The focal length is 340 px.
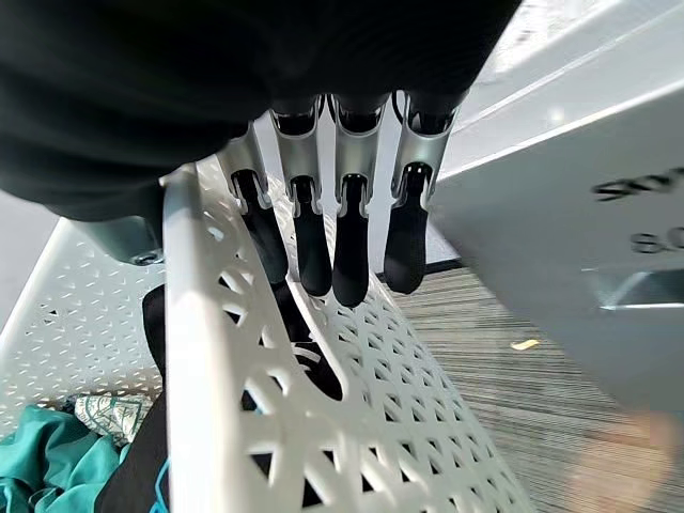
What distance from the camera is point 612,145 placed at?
0.384 feet

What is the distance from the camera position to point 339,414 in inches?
2.61

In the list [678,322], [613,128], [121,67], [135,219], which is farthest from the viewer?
[678,322]

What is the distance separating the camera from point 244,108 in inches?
2.29

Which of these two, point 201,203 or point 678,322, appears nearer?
point 201,203

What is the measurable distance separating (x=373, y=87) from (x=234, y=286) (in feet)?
0.153

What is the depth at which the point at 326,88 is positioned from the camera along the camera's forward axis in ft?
0.200

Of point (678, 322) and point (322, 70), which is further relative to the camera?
point (678, 322)

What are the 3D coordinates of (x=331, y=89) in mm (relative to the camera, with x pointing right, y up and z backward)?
(1, 33, -62)

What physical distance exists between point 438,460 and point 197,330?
3.40 inches

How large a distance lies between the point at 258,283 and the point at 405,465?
0.064 m

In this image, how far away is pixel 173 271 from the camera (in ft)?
0.211

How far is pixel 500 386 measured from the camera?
2.837ft

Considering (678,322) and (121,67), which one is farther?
(678,322)

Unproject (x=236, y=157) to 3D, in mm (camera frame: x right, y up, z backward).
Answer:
(-26, 34, -99)

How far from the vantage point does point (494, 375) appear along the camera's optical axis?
89.1 centimetres

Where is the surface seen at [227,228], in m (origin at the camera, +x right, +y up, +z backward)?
(-0.024, 0.011, -0.082)

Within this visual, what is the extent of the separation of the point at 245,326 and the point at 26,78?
0.160ft

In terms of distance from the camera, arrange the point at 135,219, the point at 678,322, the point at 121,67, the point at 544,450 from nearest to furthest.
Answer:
the point at 121,67
the point at 135,219
the point at 678,322
the point at 544,450

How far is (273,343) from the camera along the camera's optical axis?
0.070 metres

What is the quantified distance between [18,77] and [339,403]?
0.254 ft

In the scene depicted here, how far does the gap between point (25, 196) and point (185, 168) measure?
32 mm

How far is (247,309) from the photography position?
71mm
